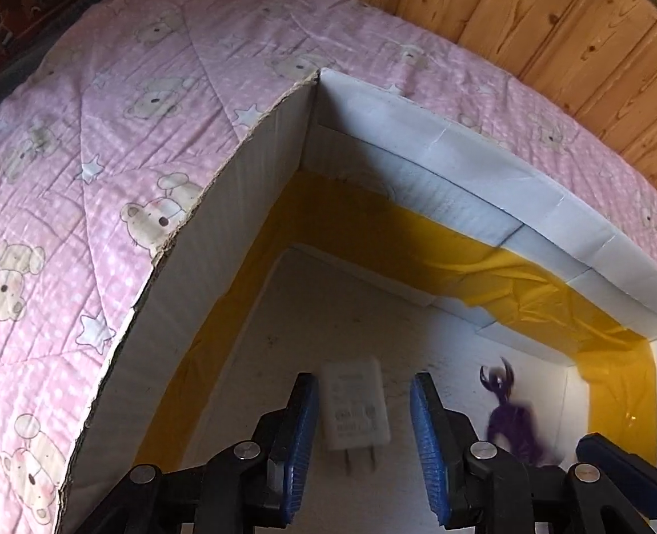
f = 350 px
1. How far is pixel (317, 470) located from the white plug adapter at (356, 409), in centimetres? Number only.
4.0
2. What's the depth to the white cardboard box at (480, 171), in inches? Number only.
4.2
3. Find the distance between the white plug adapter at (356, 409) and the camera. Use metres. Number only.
0.160
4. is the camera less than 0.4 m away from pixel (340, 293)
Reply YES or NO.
YES
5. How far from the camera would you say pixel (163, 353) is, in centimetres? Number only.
7.9
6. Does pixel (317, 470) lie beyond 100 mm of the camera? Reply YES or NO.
YES
